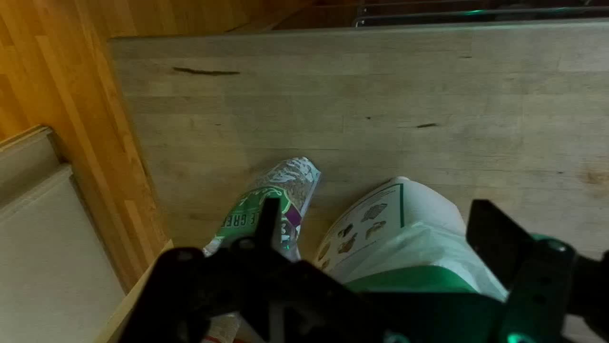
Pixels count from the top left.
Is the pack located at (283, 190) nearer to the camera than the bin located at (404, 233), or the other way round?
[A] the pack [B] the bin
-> B
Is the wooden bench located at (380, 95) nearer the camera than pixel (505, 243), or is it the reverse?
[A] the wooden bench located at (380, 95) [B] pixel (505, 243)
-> B
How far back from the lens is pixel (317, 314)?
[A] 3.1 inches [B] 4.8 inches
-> A
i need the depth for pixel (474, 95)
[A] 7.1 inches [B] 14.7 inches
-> B
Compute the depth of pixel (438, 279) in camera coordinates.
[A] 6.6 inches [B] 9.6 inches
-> B
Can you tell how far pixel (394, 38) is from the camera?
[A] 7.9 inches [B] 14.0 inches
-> B
